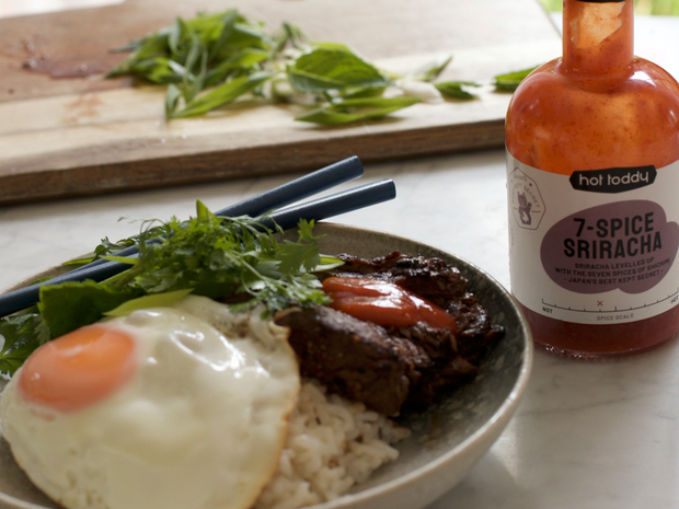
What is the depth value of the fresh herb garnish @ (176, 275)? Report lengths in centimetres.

The depth is 49 centimetres.

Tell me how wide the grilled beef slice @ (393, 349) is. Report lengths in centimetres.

Maybe 7 centimetres.

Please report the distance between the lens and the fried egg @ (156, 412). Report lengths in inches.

18 inches or so.

